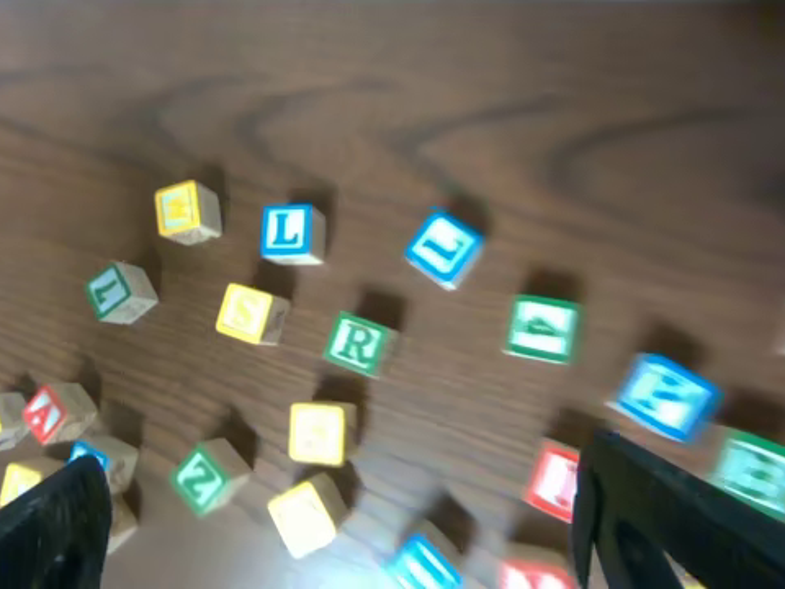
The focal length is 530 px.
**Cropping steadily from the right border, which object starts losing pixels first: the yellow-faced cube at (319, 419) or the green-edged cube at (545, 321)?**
The green-edged cube

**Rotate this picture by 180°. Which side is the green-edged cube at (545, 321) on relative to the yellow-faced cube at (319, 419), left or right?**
Left

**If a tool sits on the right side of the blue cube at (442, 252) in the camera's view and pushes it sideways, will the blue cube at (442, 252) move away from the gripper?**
No

